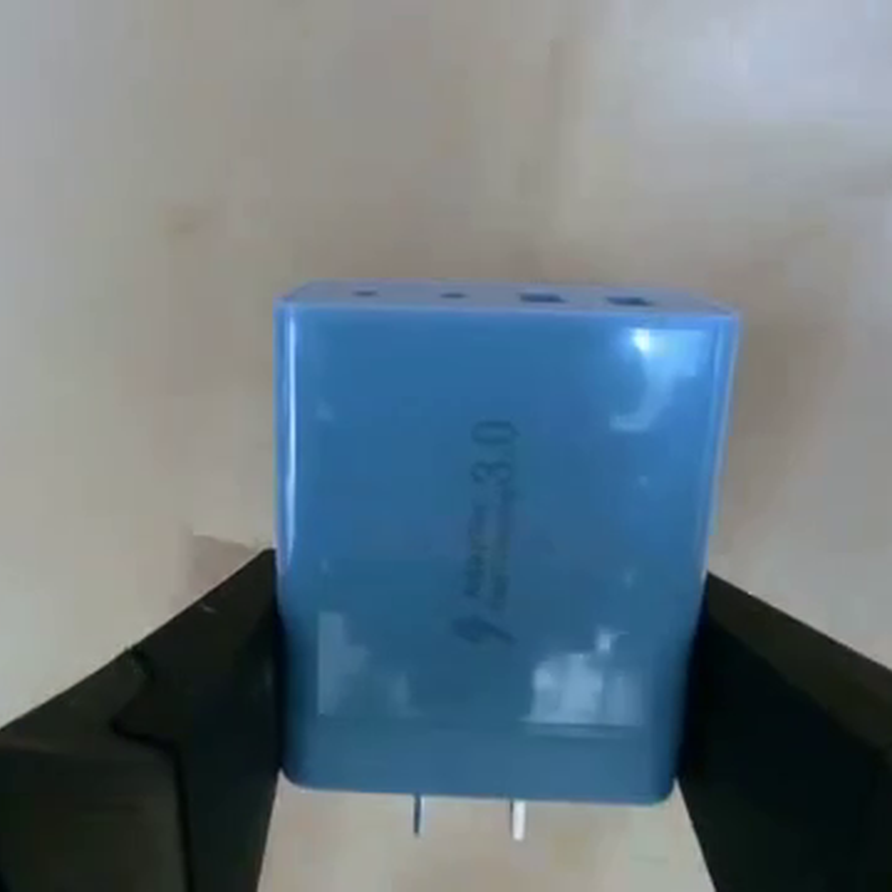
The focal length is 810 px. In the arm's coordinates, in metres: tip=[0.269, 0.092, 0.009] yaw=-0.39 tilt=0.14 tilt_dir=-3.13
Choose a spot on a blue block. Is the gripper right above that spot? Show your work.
Blue block: at (496, 546)
Going straight down, the gripper lands at: (470, 583)
Error right in the picture ~ 0.003 m
Error up in the picture ~ 0.019 m
Picture right, in the arm's axes = (cos(yaw), sin(yaw)) = (cos(-0.39), sin(-0.39)) = (0.925, -0.380)
Picture up, in the arm's axes = (-sin(yaw), cos(yaw)) = (0.380, 0.925)
Move = error right * picture right + error up * picture up = 0.003 * (0.925, -0.380) + 0.019 * (0.380, 0.925) = (0.010, 0.016) m
Goal = tip + move = (0.269, 0.092) + (0.010, 0.016) = (0.279, 0.108) m
Length of the move = sqrt(0.010**2 + 0.016**2) = 0.019 m
Lined up (within 0.02 m)? 0.019 < 0.02, so yes
